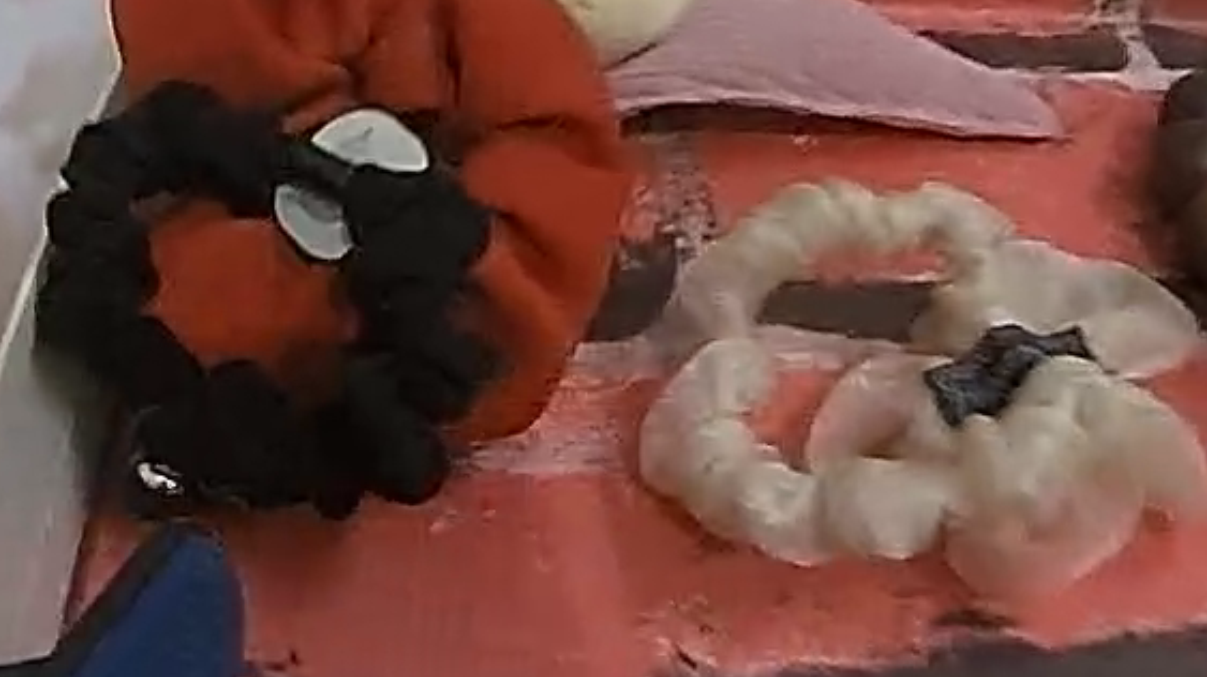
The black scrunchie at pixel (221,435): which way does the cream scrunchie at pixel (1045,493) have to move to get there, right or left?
Left
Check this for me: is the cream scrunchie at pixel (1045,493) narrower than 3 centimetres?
Nope
